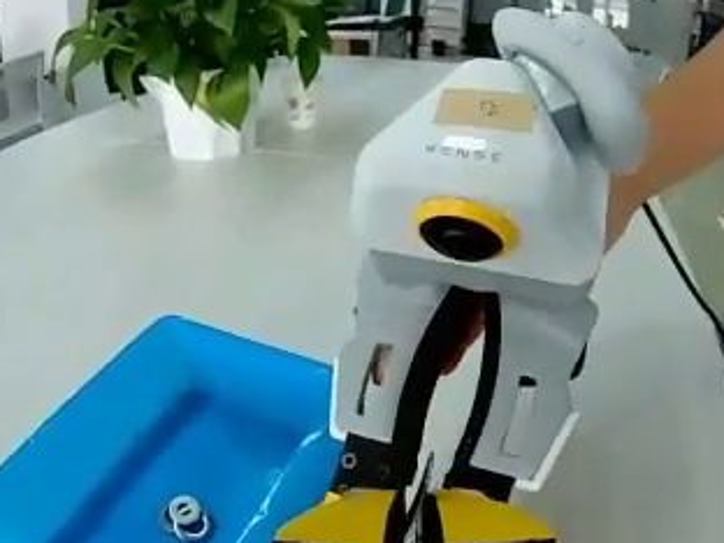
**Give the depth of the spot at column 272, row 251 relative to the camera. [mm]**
431

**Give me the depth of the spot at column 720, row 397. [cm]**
25.7

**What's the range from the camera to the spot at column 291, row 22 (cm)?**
52.7

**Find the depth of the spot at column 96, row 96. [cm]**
238.5

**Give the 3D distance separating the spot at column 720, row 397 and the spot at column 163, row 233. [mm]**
499

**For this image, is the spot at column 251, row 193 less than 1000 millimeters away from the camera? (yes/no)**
Yes

